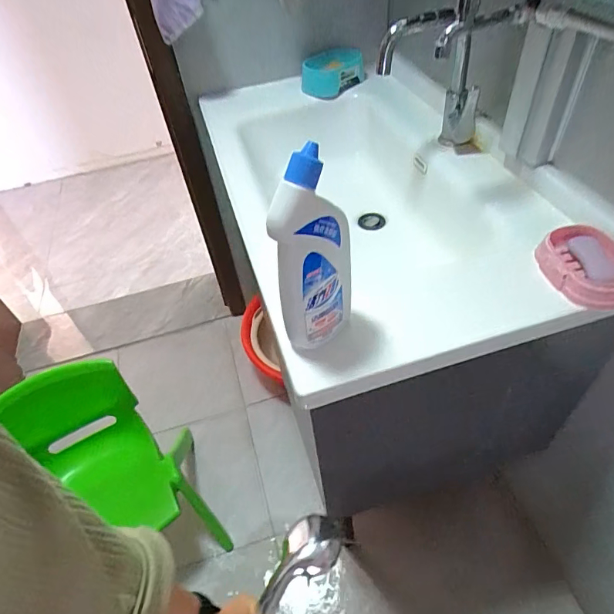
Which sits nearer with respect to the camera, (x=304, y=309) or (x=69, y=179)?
(x=304, y=309)

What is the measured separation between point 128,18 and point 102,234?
1.102 meters

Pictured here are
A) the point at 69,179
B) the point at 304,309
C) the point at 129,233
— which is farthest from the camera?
the point at 69,179

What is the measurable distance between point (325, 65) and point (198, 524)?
3.810 feet

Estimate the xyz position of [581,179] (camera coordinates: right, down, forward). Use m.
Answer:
(0.415, -0.193, 0.664)

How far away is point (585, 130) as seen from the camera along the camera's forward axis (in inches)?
25.69

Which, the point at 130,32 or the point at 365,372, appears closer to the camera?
the point at 365,372

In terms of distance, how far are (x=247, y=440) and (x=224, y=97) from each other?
3.078 feet

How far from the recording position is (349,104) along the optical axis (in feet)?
3.438

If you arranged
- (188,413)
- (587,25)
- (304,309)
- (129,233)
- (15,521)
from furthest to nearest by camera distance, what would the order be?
1. (129,233)
2. (188,413)
3. (587,25)
4. (304,309)
5. (15,521)

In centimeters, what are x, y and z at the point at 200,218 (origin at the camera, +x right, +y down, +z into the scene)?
(-38.1, -31.7, 158.0)

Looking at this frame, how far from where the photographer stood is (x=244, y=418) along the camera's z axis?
4.460 ft

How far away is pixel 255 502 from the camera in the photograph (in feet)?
3.966

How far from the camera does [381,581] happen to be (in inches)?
40.17

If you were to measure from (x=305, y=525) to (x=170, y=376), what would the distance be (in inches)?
39.11

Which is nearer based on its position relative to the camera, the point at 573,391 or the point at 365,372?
the point at 365,372

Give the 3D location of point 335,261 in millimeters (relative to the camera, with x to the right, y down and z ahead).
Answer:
(31, -50, 476)

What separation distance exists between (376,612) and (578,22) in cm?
116.8

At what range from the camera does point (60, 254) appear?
2054mm

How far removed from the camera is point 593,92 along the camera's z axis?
63.2 cm

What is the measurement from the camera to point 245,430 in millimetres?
1344

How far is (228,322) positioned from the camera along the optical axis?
1.542m

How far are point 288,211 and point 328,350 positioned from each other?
0.202 m
